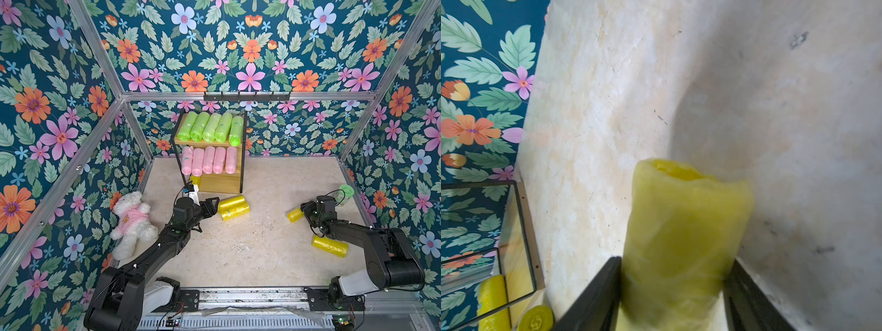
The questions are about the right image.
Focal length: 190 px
point (485,98) z distance from camera: 14.3 in
front-most of point (816,260), point (494,189): point (816,260)
point (764,277)-point (595,167) closer to camera: point (764,277)
nearest pick (point (789,292), point (509,253)): point (789,292)
spatial distance point (485,98) to point (789,292): 20.3 in
